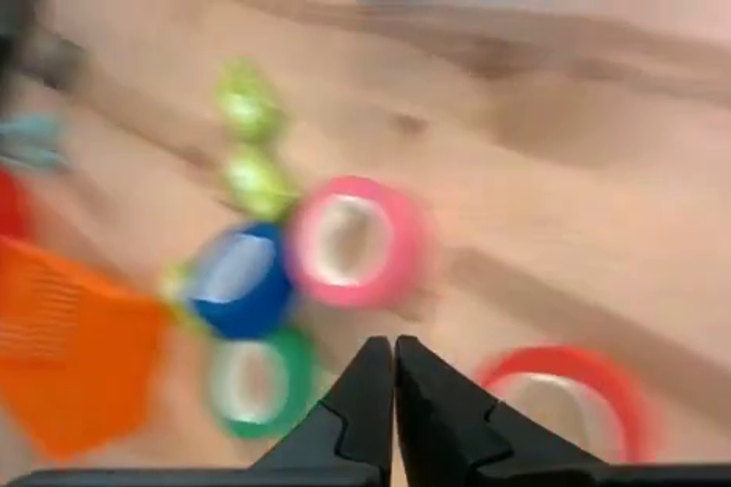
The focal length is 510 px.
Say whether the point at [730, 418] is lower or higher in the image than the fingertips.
Lower.
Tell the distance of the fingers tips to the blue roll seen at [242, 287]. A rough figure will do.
Approx. 15 cm.
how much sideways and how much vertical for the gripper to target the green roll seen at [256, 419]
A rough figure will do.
6 cm left, 10 cm down.
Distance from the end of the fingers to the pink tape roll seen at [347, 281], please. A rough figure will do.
Approx. 15 cm.
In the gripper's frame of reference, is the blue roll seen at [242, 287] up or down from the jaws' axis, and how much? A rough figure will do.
3 cm down.
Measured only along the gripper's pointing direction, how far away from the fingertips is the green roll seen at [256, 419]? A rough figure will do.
Approx. 12 cm.
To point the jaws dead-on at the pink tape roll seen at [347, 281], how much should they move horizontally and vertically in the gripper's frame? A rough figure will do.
1 cm left, 3 cm down.
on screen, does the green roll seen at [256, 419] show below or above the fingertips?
Below.
